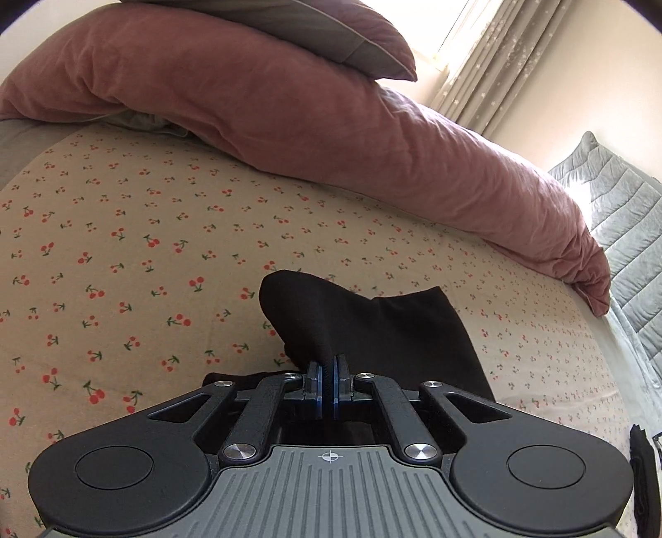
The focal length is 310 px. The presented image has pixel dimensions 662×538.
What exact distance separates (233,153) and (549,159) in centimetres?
202.2

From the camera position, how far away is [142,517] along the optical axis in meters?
0.035

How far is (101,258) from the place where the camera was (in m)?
0.210

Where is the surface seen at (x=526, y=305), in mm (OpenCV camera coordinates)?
(369, 35, 502)

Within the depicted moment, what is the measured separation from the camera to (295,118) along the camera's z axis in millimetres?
347

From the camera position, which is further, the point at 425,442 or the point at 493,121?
the point at 493,121

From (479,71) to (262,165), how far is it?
2.185 meters

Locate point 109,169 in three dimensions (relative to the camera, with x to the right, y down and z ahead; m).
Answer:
(-0.264, -0.139, 0.276)

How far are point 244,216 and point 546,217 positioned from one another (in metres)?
0.658

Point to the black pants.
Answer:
[372,331]

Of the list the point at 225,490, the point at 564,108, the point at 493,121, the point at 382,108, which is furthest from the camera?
the point at 493,121

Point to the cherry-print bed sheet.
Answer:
(124,248)

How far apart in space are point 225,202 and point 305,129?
0.139 metres

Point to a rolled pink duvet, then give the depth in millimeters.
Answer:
(372, 136), 382 millimeters

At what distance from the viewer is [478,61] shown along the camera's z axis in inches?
61.90

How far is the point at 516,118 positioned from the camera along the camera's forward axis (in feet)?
6.017

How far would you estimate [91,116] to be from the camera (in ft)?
0.985

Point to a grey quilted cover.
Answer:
[621,214]

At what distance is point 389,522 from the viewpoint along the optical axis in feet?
0.131

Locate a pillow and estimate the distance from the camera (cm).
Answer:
(331, 37), 35.5 cm

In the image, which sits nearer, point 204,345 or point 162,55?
point 204,345

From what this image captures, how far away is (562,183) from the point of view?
1271 millimetres
